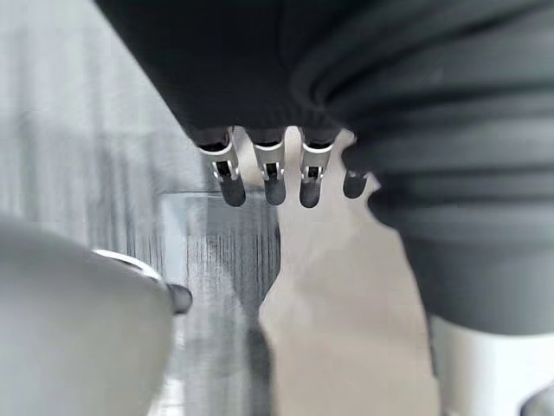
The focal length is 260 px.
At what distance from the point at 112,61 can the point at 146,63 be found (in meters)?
0.573

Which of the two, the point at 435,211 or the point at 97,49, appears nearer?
the point at 435,211

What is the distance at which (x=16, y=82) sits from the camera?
45.1 cm

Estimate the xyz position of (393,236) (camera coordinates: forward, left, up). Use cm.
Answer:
(26.0, -10.9, -2.0)

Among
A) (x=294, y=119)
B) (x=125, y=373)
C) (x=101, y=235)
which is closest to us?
(x=294, y=119)

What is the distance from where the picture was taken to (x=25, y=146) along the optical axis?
0.454 m

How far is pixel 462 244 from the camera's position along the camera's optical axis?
0.062m

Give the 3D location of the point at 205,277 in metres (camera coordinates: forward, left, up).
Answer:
(0.536, 0.161, -0.126)

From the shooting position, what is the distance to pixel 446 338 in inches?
2.95

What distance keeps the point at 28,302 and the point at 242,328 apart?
0.501 metres

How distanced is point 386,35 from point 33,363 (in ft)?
0.496

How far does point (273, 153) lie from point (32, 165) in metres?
0.537

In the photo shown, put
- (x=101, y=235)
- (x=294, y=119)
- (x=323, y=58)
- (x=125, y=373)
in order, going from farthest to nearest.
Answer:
(x=101, y=235) > (x=125, y=373) > (x=294, y=119) > (x=323, y=58)

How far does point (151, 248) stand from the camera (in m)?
0.508

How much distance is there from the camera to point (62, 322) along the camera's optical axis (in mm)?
109

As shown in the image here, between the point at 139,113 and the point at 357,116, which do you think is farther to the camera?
the point at 139,113

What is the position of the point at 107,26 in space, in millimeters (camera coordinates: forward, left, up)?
(493, 334, 358)

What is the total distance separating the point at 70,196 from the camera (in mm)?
471

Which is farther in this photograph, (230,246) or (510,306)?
(230,246)

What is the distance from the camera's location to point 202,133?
105 millimetres

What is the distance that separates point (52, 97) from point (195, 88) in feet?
1.899

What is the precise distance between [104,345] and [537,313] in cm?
16.6

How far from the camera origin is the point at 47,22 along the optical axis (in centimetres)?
46.4
